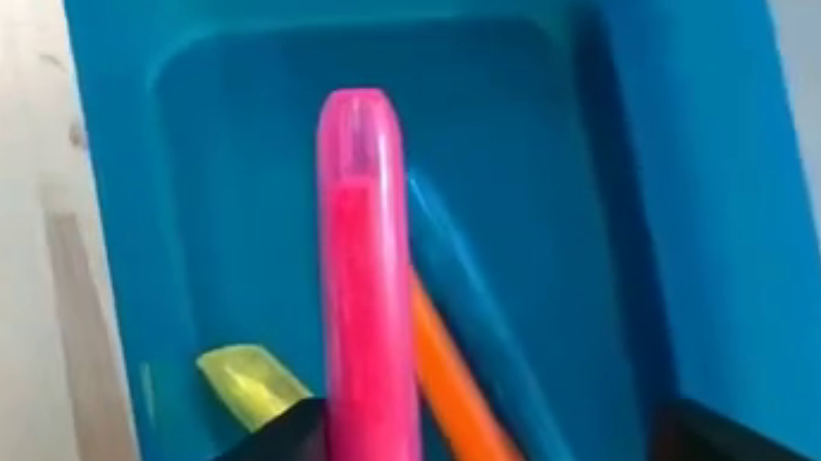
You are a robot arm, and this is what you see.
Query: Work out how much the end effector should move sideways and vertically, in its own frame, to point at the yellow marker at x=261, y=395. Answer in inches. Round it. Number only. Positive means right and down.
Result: [-2, 1]
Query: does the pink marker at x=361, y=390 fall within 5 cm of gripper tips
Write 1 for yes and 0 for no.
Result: 1
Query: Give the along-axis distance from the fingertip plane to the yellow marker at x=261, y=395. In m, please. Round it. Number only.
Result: 0.06
